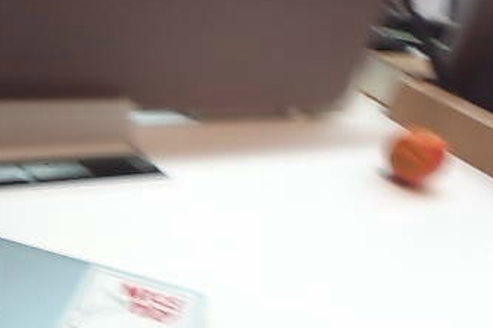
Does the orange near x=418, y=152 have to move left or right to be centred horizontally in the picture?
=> left
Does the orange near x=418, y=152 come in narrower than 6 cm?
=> nope
